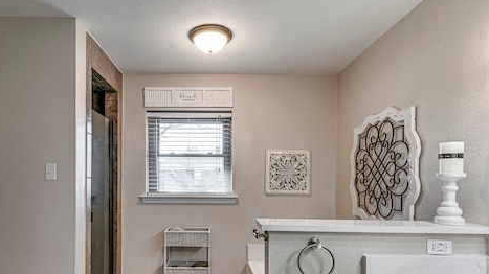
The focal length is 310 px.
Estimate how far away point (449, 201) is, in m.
1.451
